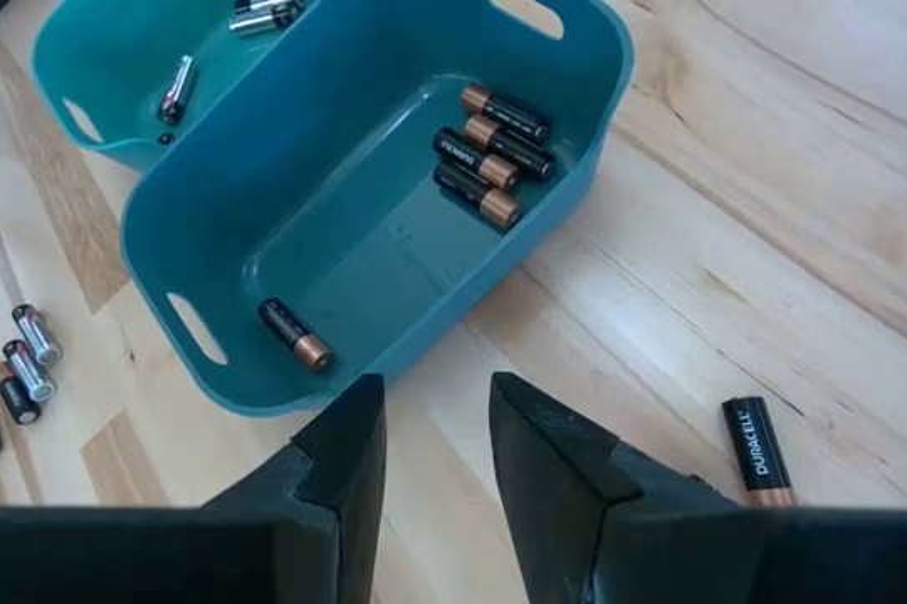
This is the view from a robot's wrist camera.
<question>Would a leftward sideways sweep of the gripper, in the camera's view, be the direction that could clip the silver battery @ column 36, row 380?</question>
<answer>Yes</answer>
<question>From the camera's spot, on which side of the dark Duracell battery @ column 753, row 435 should I tell someone to look for the silver battery @ column 36, row 380, right or left?</question>
<answer>Left</answer>
<question>If the gripper must move toward the dark Duracell battery @ column 753, row 435, should it shift right or left in this view?</question>
<answer>Right</answer>
